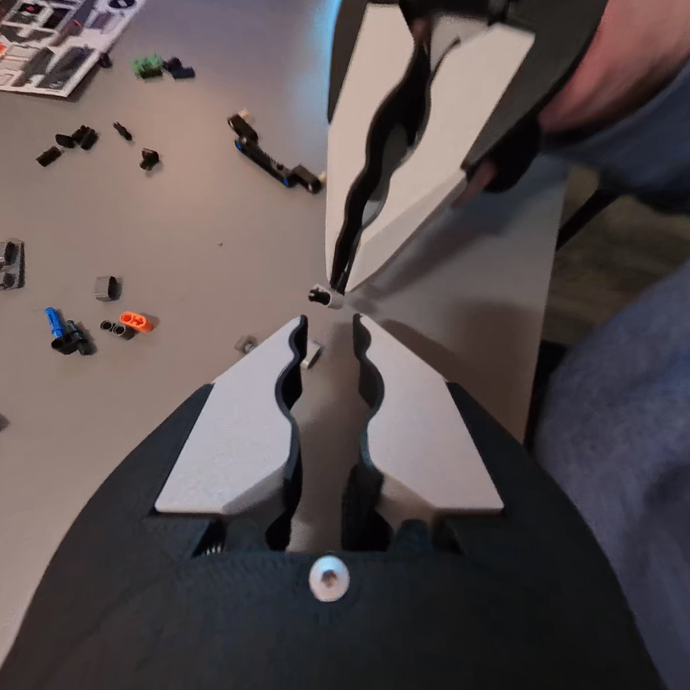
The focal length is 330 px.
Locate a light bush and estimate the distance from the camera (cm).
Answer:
(336, 298), 14.5 cm

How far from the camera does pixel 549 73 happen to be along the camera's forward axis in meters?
0.11

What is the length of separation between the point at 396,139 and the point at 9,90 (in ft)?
1.03

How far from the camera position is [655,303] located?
0.17 metres

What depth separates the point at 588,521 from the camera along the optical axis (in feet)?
0.50

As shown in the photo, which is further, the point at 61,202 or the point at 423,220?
the point at 61,202

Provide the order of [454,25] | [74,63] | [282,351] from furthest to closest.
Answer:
[74,63], [454,25], [282,351]

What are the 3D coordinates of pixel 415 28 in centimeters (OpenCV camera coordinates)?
(2.7, -12.4, 13.3)

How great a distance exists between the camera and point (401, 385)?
0.09m

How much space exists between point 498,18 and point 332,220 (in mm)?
83

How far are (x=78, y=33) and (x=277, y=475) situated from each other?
0.42 meters

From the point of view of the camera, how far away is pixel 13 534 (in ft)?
0.48

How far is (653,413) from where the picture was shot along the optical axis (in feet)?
0.48

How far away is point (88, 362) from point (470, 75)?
0.729ft

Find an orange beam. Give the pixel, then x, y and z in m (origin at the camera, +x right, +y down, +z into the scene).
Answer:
[137, 321], at (-0.120, -0.013, 0.183)

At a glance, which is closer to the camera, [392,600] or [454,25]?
[392,600]

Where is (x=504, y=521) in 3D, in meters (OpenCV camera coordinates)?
(0.029, 0.033, 0.061)

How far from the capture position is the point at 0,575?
140 mm

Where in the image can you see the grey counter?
[195, 216]

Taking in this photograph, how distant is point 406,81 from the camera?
12.5 centimetres
